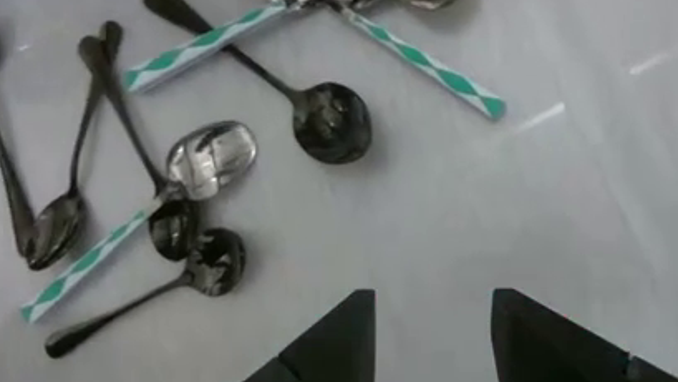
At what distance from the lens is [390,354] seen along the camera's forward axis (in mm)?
294

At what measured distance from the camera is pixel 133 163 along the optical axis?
365 millimetres

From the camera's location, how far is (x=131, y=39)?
375 millimetres

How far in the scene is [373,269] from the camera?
11.88 inches

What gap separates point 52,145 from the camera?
39.0 centimetres

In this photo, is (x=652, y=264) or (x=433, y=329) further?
(x=433, y=329)

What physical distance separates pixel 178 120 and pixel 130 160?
44mm

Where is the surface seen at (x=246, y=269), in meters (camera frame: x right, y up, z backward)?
(-0.056, -0.048, -0.329)

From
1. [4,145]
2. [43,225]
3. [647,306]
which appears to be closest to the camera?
[647,306]

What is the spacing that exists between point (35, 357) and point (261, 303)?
177 millimetres

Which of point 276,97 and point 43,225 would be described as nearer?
point 276,97

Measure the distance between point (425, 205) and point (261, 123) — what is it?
4.49 inches

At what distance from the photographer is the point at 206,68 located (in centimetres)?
35.2

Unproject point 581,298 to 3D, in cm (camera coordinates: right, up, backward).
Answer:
(12.3, -5.4, -26.2)

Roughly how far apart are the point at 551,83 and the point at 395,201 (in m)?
0.10

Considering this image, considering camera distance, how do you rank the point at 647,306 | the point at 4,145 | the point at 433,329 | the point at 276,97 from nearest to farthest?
the point at 647,306 < the point at 433,329 < the point at 276,97 < the point at 4,145

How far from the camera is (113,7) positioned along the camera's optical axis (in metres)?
0.38

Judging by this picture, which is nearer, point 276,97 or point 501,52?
point 501,52

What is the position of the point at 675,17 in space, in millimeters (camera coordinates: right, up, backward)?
(169, 87, -259)

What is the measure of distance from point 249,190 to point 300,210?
1.43 inches

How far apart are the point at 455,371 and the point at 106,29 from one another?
0.32 m

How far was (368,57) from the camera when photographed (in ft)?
1.03

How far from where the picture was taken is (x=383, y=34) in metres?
0.30
